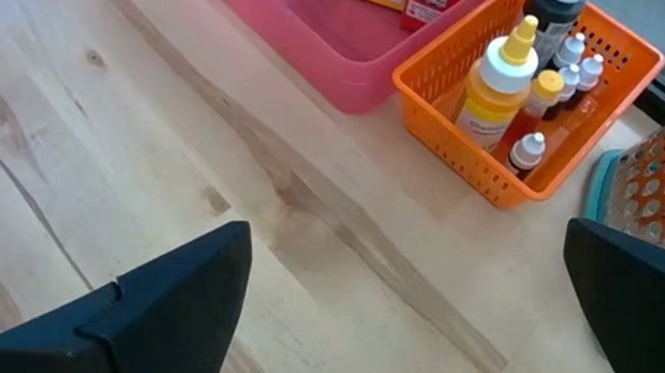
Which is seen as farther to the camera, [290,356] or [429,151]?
[429,151]

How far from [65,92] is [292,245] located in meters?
0.19

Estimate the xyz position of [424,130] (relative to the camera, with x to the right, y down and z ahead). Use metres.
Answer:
(0.059, -0.036, 0.302)

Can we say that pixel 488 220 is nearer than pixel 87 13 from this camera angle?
Yes

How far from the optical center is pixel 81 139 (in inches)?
12.59

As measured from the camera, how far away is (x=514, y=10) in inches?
12.84

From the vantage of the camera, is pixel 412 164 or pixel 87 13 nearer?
pixel 412 164

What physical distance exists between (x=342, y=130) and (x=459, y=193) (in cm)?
9.0

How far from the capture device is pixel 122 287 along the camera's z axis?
0.08m

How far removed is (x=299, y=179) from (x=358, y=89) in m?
0.07

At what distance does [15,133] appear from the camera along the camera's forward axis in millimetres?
320

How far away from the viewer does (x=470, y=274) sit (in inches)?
11.22

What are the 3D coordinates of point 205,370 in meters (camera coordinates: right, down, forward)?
(-0.022, 0.033, 0.088)

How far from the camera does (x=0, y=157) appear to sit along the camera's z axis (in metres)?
0.31

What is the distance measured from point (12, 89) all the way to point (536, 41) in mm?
351

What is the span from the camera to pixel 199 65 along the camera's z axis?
34.8cm

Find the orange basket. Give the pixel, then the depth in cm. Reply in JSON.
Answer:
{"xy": [454, 144], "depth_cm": 27.9}

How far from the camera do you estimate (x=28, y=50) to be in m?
0.35
